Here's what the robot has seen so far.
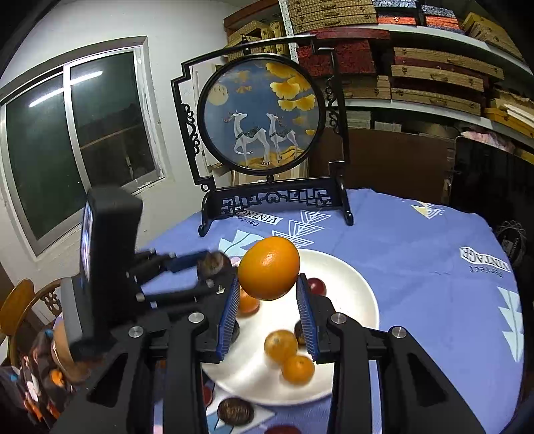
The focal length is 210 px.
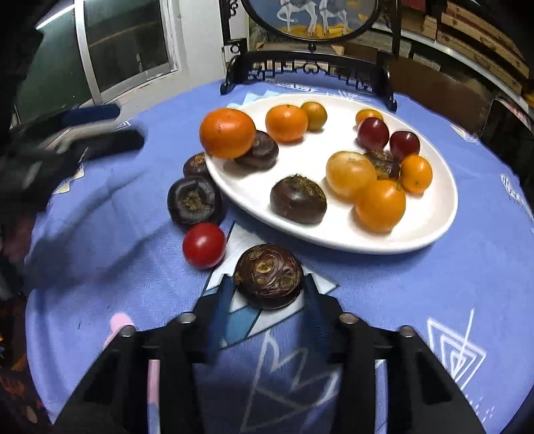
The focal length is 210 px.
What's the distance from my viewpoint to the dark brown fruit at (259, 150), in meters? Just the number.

0.170

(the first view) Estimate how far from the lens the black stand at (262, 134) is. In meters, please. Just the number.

0.450

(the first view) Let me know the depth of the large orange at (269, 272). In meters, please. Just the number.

0.107

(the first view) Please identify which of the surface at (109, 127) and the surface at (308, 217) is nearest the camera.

surface at (308, 217)

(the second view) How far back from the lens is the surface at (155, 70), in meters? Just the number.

0.865

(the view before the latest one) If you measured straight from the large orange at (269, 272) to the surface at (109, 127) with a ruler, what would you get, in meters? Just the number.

1.499

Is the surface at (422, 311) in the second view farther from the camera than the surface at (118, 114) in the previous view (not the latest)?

Nope

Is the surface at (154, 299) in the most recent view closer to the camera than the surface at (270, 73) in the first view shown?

Yep

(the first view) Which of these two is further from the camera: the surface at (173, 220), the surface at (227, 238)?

surface at (173, 220)

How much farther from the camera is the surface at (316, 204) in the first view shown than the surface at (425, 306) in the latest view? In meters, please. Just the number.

0.425

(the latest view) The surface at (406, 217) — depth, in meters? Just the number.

0.147

